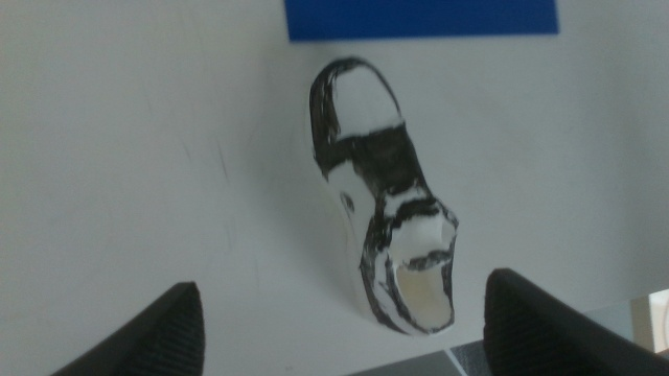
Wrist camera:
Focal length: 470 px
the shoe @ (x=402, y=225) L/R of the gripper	right
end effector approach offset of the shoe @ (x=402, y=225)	10.6 centimetres
